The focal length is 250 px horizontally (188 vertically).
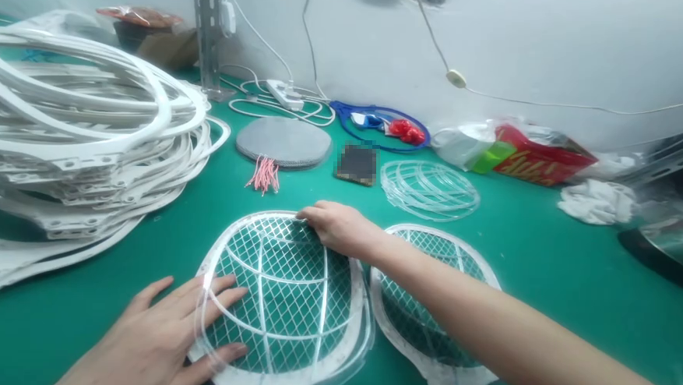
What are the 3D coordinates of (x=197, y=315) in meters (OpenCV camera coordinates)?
(-0.117, 0.131, 0.196)

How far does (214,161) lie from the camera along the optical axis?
1.234 ft

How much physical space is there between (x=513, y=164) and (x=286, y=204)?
1.981 feet

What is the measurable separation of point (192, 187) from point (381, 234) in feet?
0.88

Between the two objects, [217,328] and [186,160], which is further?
[186,160]

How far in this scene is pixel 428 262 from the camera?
25.4 cm

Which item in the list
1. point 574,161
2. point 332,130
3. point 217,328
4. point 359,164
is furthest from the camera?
point 574,161

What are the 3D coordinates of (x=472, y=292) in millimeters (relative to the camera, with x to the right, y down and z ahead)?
(112, 114, 231)

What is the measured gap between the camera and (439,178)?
0.57 m

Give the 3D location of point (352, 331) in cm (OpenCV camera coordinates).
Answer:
(0.9, 18.5, 26.2)

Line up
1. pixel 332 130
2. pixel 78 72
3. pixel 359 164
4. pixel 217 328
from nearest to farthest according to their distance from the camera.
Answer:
1. pixel 217 328
2. pixel 78 72
3. pixel 359 164
4. pixel 332 130

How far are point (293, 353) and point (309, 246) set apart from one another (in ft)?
0.45

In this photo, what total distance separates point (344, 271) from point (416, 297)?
89mm

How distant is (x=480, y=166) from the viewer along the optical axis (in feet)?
2.07

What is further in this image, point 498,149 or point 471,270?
point 498,149

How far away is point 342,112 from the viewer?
65.6 cm

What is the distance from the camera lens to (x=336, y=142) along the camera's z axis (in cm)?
53.0

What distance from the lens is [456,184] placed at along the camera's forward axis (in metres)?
0.56

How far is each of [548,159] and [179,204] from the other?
31.64 inches

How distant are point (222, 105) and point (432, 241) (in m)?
0.56

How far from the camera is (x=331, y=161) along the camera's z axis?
476mm

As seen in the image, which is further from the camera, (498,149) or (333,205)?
(498,149)

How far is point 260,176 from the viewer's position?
37.6 centimetres
